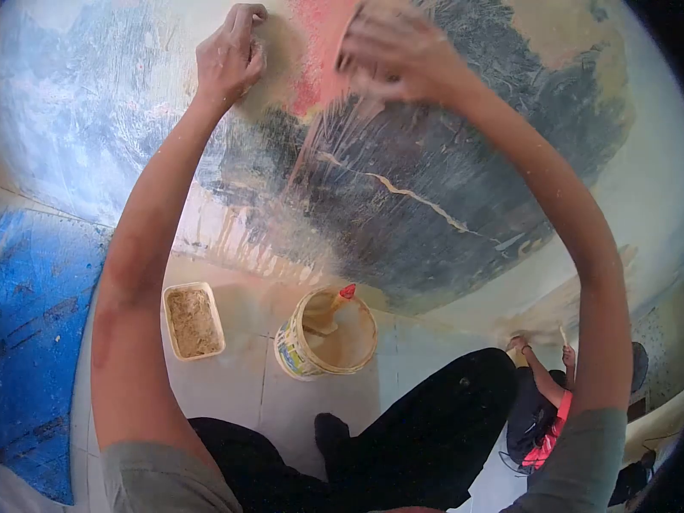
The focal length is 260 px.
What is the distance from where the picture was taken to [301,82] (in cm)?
28.5

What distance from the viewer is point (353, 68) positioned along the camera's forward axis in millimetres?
269

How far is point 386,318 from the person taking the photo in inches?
31.18

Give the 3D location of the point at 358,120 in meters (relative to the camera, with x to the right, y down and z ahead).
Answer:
(0.028, -0.191, 0.336)

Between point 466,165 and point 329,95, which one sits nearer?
point 329,95

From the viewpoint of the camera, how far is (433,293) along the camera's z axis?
2.393 feet

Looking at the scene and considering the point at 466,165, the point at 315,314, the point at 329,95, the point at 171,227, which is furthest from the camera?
the point at 315,314

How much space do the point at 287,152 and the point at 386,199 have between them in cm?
18.9

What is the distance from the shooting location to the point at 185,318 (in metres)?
0.506

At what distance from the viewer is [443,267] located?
0.625 meters

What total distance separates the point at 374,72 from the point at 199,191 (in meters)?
0.368

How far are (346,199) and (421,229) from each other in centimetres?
17.1

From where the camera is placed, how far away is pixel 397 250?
573 mm

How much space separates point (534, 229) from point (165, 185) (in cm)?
67.4

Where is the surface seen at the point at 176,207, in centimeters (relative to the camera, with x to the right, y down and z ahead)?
(-15.7, -4.9, 21.3)

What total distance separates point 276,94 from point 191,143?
15.2cm

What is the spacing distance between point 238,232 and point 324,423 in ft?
1.631

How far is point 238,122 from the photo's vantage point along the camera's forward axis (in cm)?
32.8

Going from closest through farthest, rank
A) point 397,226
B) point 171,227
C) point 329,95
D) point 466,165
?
point 171,227
point 329,95
point 466,165
point 397,226

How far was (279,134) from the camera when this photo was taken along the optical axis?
0.351 m

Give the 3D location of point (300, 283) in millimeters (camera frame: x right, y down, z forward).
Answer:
(-108, 71, 683)

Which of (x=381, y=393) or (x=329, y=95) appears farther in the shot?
(x=381, y=393)

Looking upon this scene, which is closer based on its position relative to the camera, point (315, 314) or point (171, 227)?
point (171, 227)
